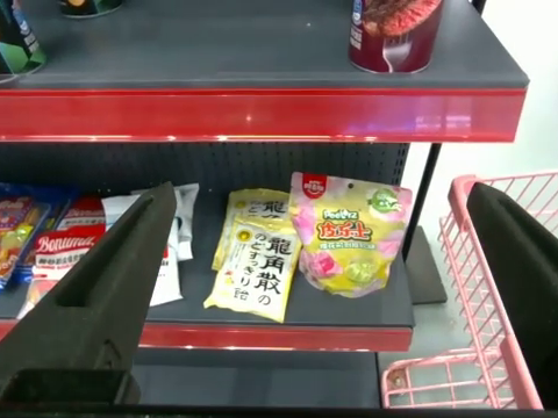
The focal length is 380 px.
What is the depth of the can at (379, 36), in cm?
27.7
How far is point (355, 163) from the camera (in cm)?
72.9
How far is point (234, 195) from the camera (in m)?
0.77
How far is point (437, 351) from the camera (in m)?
1.08
